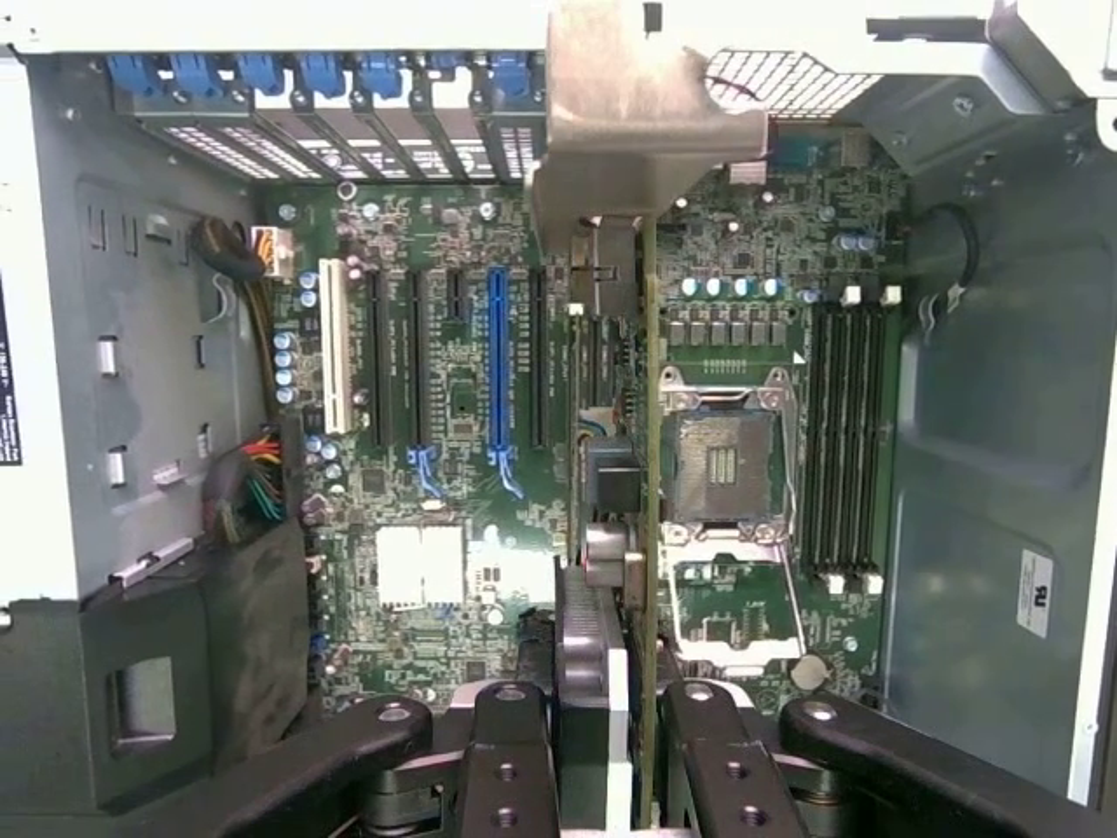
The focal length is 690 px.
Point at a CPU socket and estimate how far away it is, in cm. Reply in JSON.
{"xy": [719, 461], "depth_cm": 35.7}
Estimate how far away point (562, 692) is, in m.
0.11
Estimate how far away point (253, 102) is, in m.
0.23
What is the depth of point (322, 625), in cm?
36.7
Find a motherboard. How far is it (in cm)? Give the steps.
Location: (438, 578)
Edges: (306, 440), (890, 419)
Apparent size = sqrt((890 - 306)**2 + (440 - 419)**2) = 584 px
True size ~ 30.3 cm
Depth = focal length * true size / apparent size = 690 * 30.3 / 584 = 35.8 cm
